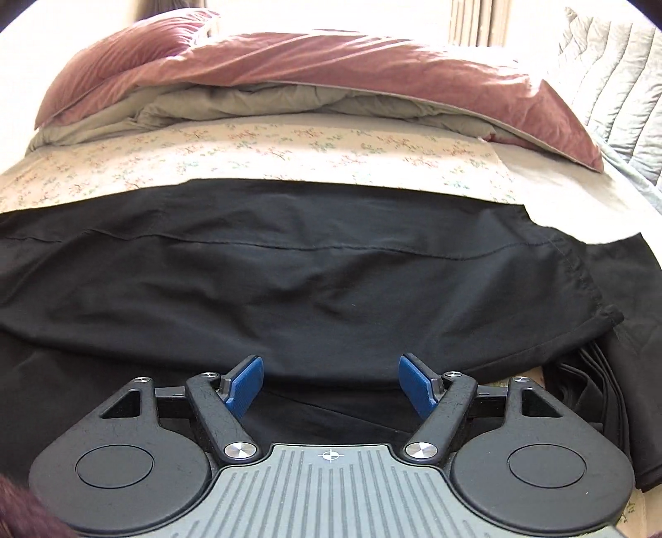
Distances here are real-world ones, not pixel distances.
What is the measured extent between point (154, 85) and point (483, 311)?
748mm

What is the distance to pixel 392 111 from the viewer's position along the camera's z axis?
55.4cm

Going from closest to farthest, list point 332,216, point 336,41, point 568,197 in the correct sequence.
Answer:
point 332,216
point 568,197
point 336,41

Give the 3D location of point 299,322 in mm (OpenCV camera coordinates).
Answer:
(-22, 24, 202)

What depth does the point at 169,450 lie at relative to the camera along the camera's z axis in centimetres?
5.2

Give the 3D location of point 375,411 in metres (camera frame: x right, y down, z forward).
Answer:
(0.024, 0.069, 0.160)

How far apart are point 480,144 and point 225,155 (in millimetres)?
448

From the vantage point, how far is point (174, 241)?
9.50 inches

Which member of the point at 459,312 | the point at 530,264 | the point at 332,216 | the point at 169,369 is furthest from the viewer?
the point at 332,216

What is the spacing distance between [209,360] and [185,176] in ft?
0.97

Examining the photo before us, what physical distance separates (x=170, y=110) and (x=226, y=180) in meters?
0.41

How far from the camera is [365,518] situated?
40 millimetres

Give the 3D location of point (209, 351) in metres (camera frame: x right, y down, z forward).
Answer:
(-0.075, 0.040, 0.175)

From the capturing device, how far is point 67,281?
0.20 m

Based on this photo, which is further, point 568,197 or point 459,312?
point 568,197

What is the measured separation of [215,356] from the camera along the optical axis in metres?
0.17

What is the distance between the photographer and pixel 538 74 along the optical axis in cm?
52.5

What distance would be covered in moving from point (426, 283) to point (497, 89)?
55.5cm

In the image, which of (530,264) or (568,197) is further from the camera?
(568,197)

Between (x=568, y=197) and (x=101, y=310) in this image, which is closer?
(x=101, y=310)

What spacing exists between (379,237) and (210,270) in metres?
0.14

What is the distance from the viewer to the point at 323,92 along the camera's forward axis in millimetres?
531

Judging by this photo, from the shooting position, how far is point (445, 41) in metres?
1.50
